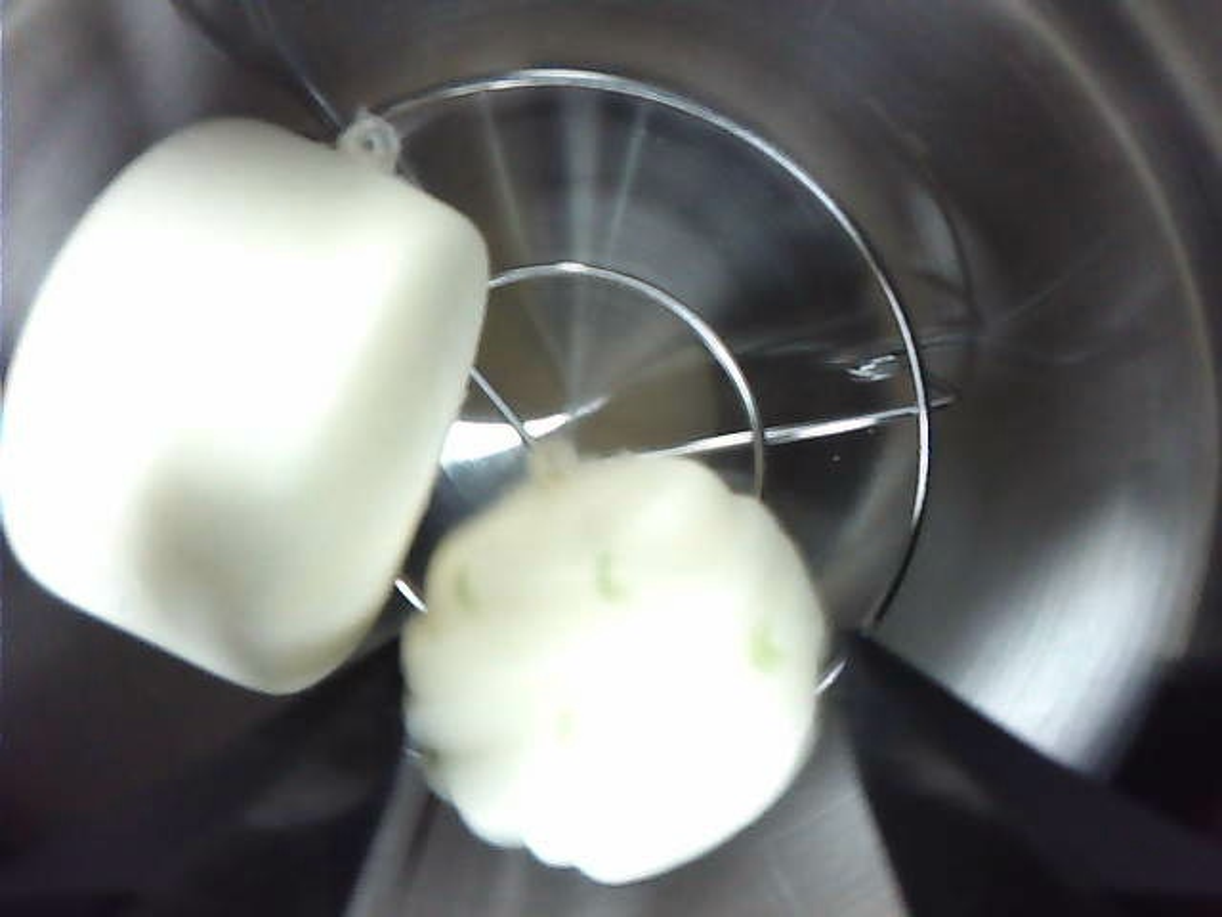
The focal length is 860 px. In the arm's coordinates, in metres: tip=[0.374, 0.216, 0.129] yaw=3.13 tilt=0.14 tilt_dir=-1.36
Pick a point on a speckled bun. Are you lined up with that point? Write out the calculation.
Speckled bun: pixel (611, 658)
Going straight down, the gripper lands at: (633, 662)
Offset right in the image: about -0.002 m
Offset up in the image: about 0.009 m
Image right, in the arm's axes = (cos(yaw), sin(yaw)) = (cos(3.13), sin(3.13)) = (-1.000, 0.012)
Image up, in the arm's axes = (-sin(yaw), cos(yaw)) = (-0.012, -1.000)
Move = offset right * image right + offset up * image up = -0.002 * (-1.000, 0.012) + 0.009 * (-0.012, -1.000) = (0.002, -0.009) m
New position = tip + move = (0.374, 0.216) + (0.002, -0.009) = (0.376, 0.207) m
Length of the move = sqrt(0.002^2 + (-0.009)^2) = 0.009 m
Lined up (within 0.02 m)? 0.009 < 0.02, so yes
